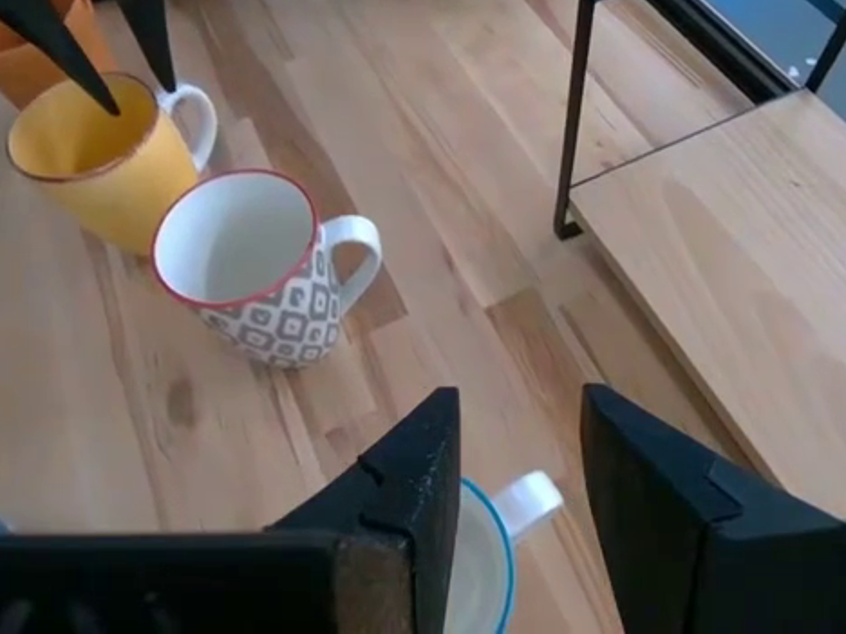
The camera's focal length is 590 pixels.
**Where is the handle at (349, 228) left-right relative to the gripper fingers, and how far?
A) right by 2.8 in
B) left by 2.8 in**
B

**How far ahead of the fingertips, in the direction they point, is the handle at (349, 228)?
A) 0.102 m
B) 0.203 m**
B

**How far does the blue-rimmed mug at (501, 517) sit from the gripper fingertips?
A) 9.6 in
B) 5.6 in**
B

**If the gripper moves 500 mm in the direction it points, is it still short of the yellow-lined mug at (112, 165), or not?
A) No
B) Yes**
A

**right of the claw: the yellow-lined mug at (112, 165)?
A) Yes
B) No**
B

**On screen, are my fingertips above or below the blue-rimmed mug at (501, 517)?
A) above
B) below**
A

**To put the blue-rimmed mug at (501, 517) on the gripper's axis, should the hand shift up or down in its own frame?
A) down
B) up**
A

